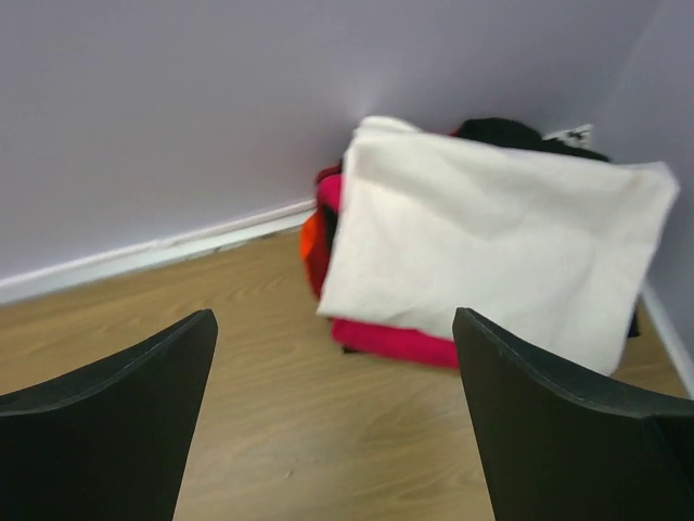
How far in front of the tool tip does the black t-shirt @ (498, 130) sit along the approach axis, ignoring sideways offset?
The forward distance from the fingertips along the approach axis to the black t-shirt @ (498, 130) is 299 mm.
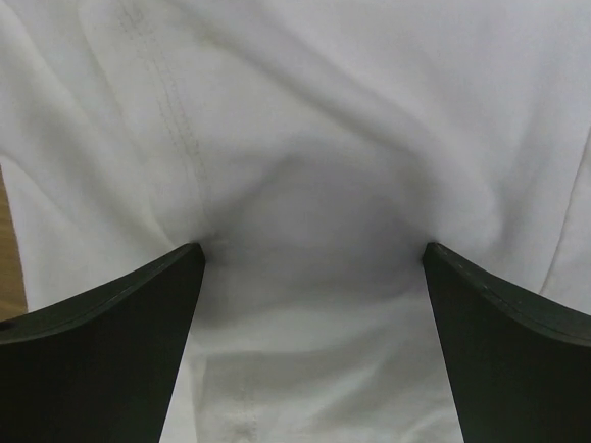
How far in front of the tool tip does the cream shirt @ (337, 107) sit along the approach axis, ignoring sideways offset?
The forward distance from the fingertips along the approach axis to the cream shirt @ (337, 107) is 27 mm.
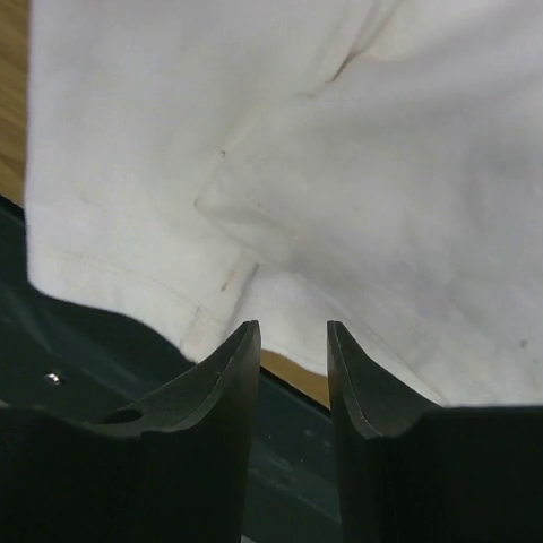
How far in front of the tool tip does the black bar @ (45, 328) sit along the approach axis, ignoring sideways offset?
The forward distance from the fingertips along the approach axis to the black bar @ (45, 328) is 38 mm.
